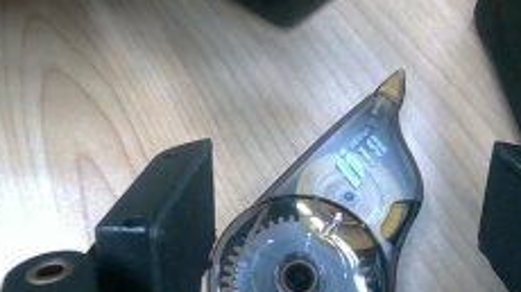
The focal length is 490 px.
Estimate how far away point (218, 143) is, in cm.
16.4
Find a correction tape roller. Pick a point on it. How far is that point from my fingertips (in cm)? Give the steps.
Where the fingertips would meet: at (339, 184), depth ≈ 11.2 cm
Correction tape roller: at (309, 247), depth ≈ 12.7 cm
Forward = object depth - fingertip depth = 12.7 - 11.2 = 1.5 cm
Right of the fingertips ≈ -0.7 cm
Down from the fingertips ≈ 1.7 cm
Straight-line distance = √(forward² + right² + down²) = √(1.5² + (-0.7)² + 1.7²) = 2.4 cm
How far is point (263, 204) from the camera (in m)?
0.135
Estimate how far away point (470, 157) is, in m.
0.166
